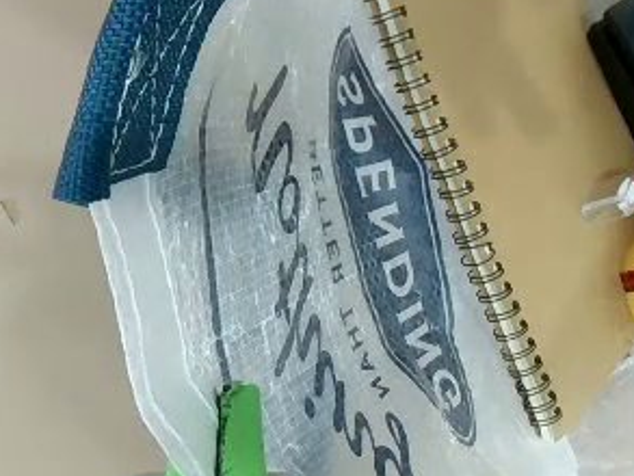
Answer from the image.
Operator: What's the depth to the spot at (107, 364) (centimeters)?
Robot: about 36.3 cm
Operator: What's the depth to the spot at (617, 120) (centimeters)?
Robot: about 30.1 cm
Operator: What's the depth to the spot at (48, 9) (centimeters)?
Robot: about 35.7 cm
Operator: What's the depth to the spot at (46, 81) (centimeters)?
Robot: about 35.7 cm
